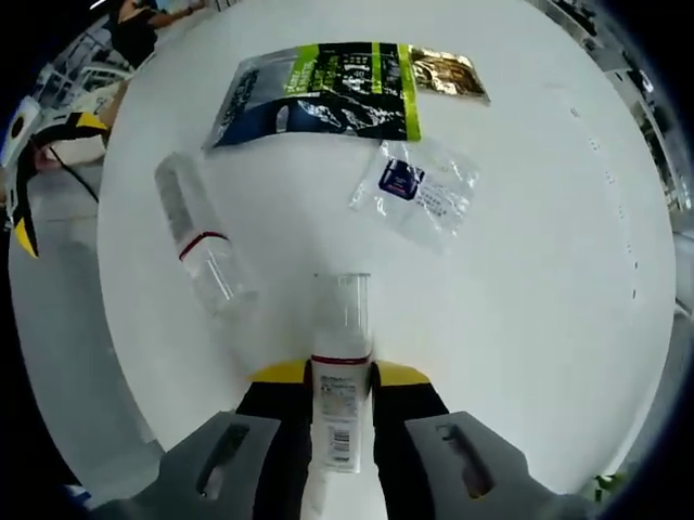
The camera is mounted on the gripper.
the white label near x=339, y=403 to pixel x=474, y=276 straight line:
4.1 in.
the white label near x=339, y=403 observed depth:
3.8 in.
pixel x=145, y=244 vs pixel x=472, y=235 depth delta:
1.0 in.
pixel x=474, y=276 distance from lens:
4.8 in.
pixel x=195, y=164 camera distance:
5.8 in.
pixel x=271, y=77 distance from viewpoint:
5.6 in.
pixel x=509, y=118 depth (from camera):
4.9 in.
